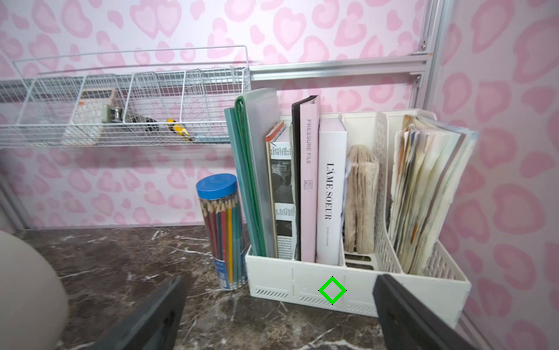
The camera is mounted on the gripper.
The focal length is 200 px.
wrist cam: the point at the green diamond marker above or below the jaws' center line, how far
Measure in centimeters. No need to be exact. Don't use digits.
Twenty-one centimetres down.

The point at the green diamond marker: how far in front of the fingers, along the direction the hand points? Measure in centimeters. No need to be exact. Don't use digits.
Fifteen centimetres.

